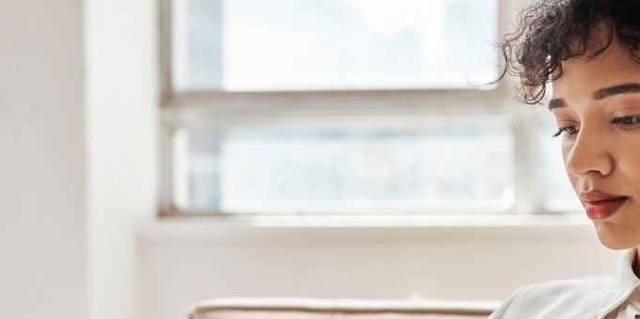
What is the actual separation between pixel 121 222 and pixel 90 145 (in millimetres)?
282

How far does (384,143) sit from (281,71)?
15.1 inches

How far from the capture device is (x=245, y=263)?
266 cm

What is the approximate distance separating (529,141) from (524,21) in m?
1.59

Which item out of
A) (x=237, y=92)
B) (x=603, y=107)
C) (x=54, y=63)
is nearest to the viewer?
(x=603, y=107)

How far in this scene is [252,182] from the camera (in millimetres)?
2836

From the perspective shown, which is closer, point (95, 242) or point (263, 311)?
point (263, 311)

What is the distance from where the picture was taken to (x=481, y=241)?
2526mm

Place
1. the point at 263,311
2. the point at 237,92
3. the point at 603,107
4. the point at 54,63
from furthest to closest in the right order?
the point at 237,92 → the point at 54,63 → the point at 263,311 → the point at 603,107

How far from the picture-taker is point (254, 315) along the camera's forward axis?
5.17 ft

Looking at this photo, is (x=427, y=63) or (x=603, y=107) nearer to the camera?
(x=603, y=107)

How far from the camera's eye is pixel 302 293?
2630 mm

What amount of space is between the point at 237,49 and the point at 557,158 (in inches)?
40.1

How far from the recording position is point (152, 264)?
8.87 feet

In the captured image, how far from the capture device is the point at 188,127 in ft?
9.35

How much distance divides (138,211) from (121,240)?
146mm

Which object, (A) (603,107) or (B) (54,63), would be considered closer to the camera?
(A) (603,107)

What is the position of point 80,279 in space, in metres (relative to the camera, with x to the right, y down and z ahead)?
(-0.61, 0.31, 2.40)

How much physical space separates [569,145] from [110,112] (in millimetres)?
1719

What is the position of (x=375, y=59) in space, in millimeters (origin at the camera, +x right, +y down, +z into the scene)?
(168, -301, 2784)

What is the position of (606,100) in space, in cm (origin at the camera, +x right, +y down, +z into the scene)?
(30, -6, 96)

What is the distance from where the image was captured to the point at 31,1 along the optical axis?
2.41 m

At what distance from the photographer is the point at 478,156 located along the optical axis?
272cm
